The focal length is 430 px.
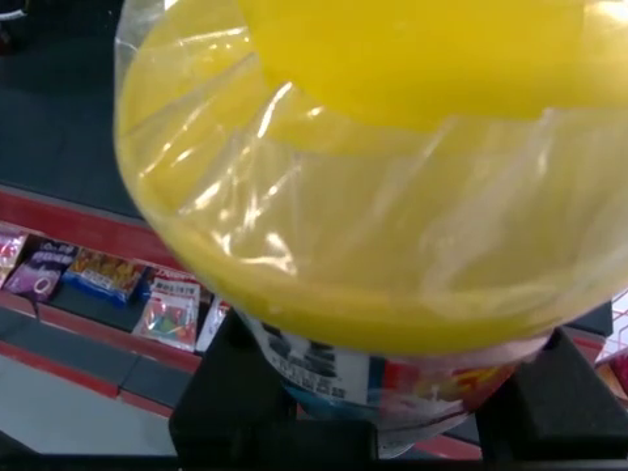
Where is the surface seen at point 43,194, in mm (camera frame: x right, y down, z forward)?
(-275, -42, 454)

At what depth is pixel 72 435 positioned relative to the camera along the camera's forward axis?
3.793ft

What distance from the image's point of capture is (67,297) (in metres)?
0.874

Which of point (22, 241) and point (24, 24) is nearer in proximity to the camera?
point (24, 24)

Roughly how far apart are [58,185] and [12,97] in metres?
0.215

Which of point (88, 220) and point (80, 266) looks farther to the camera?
point (80, 266)

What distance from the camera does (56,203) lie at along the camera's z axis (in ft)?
1.453

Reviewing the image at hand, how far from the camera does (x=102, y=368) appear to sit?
1.205m

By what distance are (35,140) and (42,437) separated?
0.992 metres

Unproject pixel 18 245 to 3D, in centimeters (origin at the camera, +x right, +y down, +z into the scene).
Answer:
(-62.0, 2.1, 94.1)

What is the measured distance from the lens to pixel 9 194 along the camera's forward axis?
461 millimetres

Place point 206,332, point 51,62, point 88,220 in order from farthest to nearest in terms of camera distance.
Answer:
point 206,332 → point 51,62 → point 88,220

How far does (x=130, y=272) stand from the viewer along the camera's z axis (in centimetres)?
85.7

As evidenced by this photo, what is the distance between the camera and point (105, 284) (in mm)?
849

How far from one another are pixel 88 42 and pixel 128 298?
1.485ft

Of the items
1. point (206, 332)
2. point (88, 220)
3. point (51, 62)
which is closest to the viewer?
point (88, 220)

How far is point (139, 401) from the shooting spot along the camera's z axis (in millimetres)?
1163

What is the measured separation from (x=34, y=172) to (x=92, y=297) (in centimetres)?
45.1

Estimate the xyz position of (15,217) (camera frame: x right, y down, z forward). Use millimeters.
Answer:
(-314, -18, 470)

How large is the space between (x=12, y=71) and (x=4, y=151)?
0.608 ft

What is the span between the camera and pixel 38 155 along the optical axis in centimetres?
49.5

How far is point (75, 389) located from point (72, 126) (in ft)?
3.165

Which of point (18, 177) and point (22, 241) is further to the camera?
point (22, 241)
